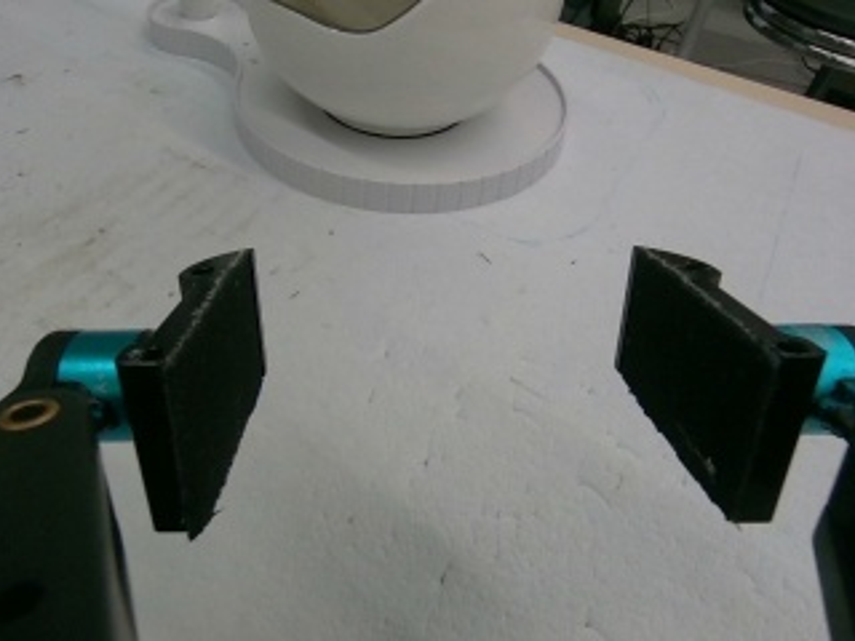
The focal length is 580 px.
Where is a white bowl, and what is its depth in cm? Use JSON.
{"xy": [410, 76], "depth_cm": 21.8}
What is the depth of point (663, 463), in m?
0.176
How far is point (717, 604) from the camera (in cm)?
15.0
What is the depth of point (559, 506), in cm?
16.6
